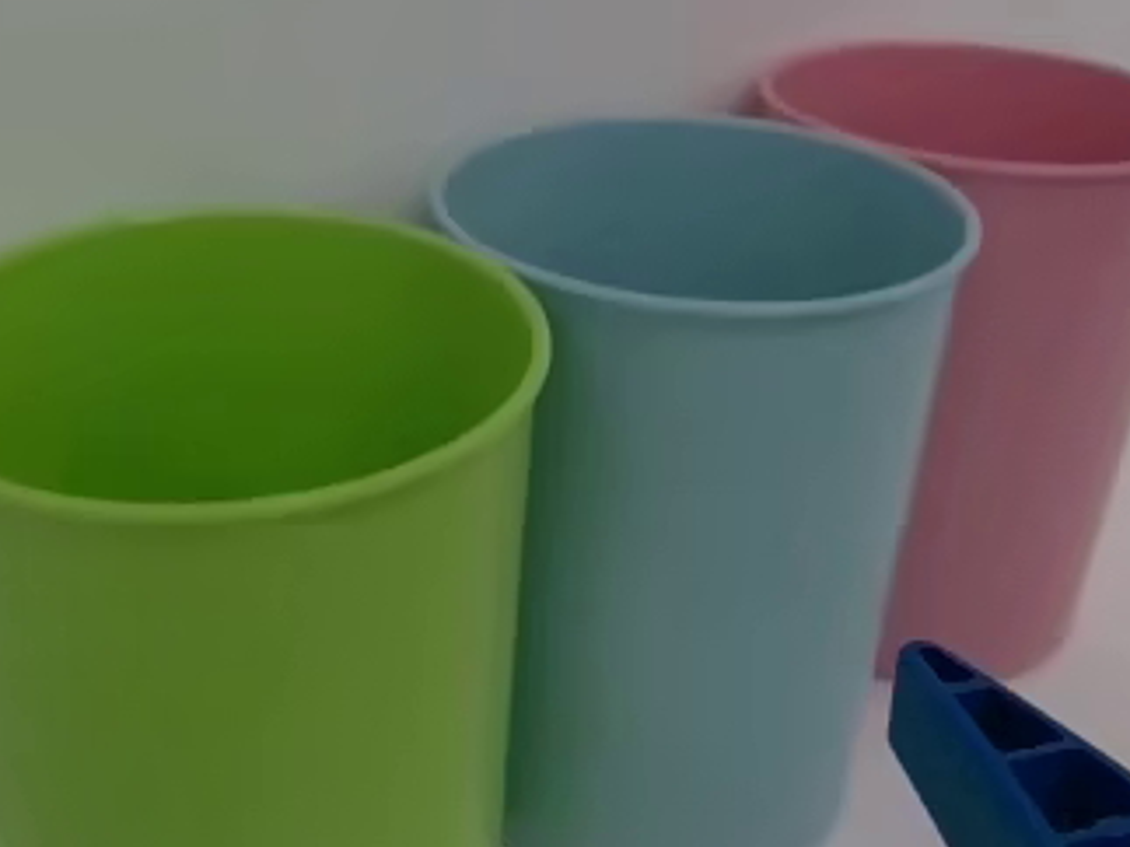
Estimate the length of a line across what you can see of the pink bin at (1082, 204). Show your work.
Actual size ~ 22.2 cm
Edges: (976, 47), (1085, 568)
Size in pixels = sqrt((1085 - 976)**2 + (568 - 47)**2) = 532 px
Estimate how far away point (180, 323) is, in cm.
42.2
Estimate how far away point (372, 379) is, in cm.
42.2
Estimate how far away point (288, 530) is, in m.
0.280
